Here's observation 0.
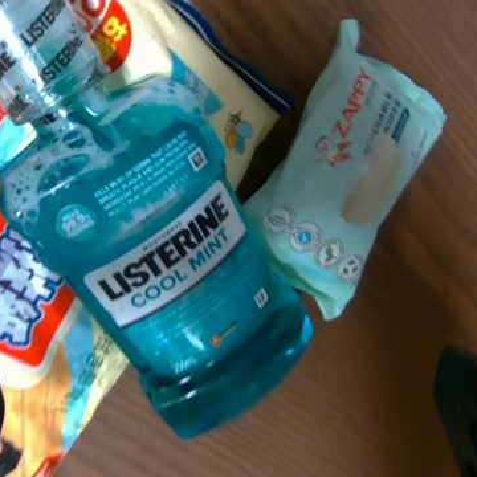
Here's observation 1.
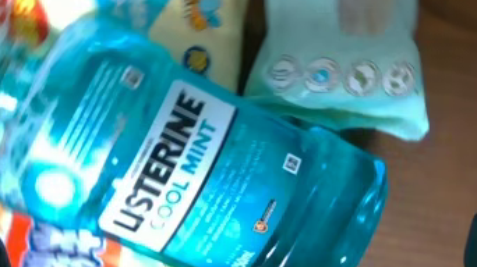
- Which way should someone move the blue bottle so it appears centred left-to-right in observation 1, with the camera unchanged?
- right
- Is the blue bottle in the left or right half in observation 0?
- left
